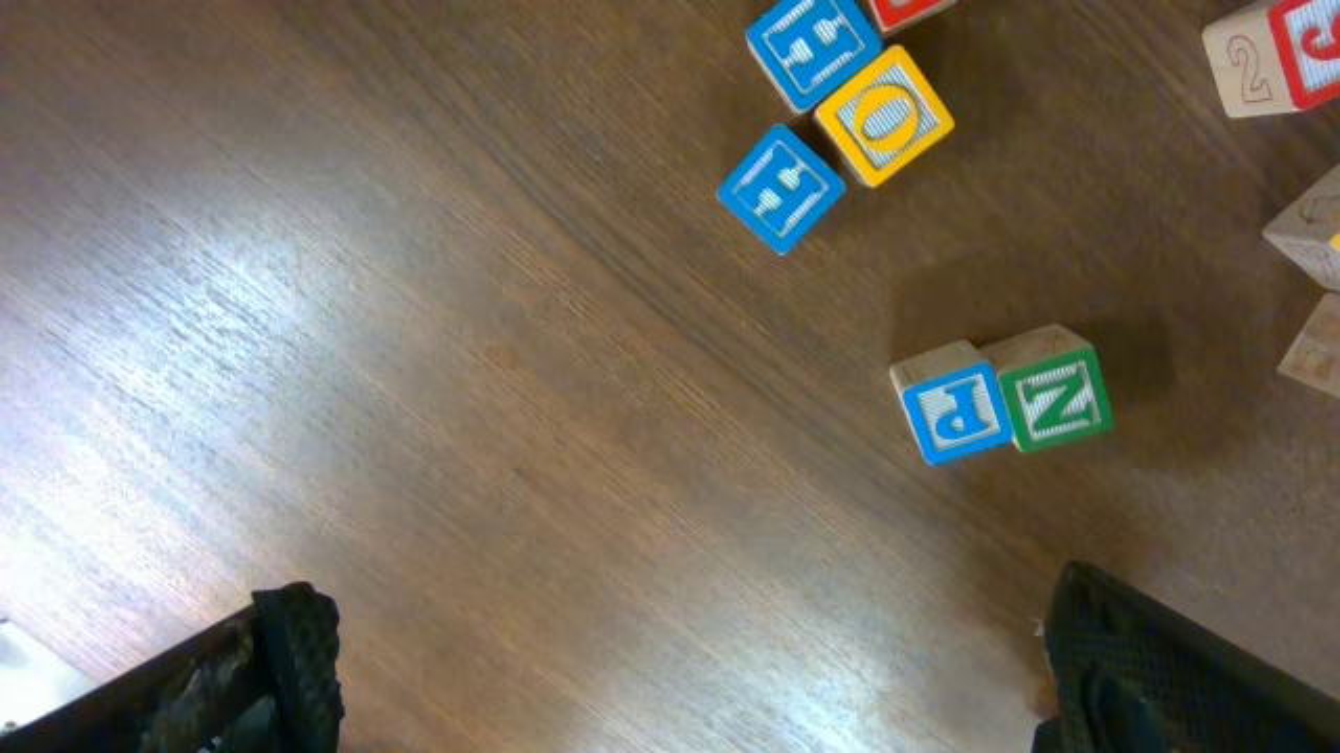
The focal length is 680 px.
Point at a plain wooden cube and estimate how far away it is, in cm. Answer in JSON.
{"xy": [1305, 229], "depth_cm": 20.5}
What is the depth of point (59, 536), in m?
0.357
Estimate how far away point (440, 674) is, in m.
0.341
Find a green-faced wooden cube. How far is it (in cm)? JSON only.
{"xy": [1043, 362], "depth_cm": 21.7}
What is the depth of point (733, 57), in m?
0.234
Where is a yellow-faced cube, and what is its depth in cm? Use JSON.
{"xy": [882, 116], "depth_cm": 20.5}
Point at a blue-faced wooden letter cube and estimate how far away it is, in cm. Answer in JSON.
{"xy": [947, 385], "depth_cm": 22.5}
